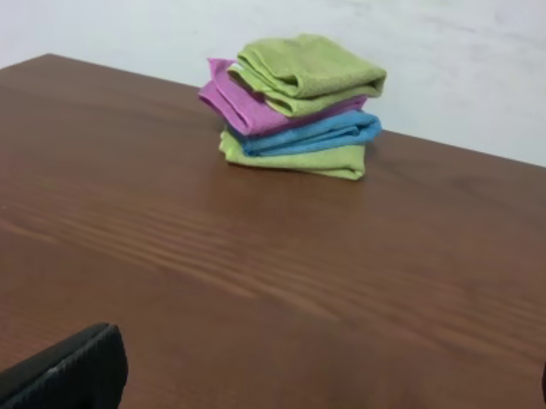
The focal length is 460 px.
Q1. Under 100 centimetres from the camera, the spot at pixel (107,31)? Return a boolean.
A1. true

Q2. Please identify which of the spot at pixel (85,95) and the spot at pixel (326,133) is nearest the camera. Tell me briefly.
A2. The spot at pixel (326,133), I think.

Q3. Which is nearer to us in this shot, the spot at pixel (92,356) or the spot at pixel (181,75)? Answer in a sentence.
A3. The spot at pixel (92,356) is the nearer one.

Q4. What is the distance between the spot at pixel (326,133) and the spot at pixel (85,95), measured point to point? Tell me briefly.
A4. Just about 32.8 centimetres.

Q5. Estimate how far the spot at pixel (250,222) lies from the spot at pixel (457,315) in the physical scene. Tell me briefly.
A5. About 19.0 centimetres, straight-line.

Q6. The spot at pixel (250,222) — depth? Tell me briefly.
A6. Somewhere near 41.4 centimetres.

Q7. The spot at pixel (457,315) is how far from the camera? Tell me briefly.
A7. About 33.6 centimetres.

